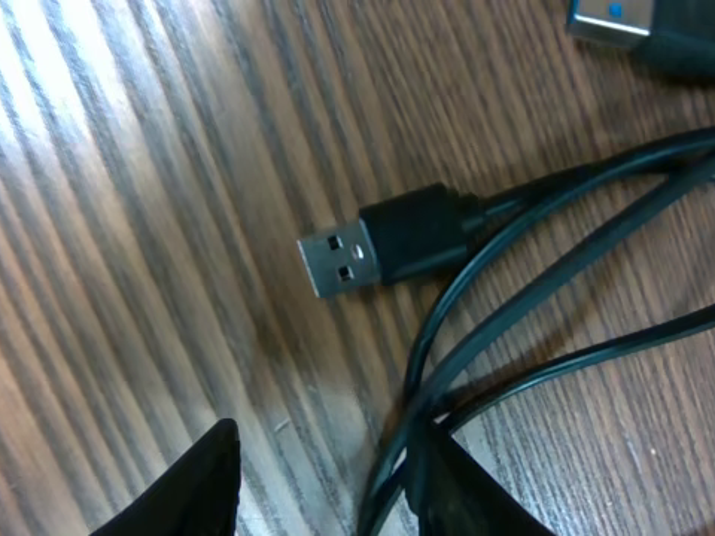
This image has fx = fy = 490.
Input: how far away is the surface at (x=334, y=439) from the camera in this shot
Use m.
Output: approximately 0.106m
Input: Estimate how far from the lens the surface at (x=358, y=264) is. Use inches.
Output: approximately 3.5in
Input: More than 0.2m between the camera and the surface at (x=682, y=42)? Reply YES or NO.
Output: NO
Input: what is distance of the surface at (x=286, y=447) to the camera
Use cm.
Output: approximately 10.6cm
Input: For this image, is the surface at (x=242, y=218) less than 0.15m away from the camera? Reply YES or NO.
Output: YES
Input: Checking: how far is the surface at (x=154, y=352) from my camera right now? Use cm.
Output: approximately 10.1cm
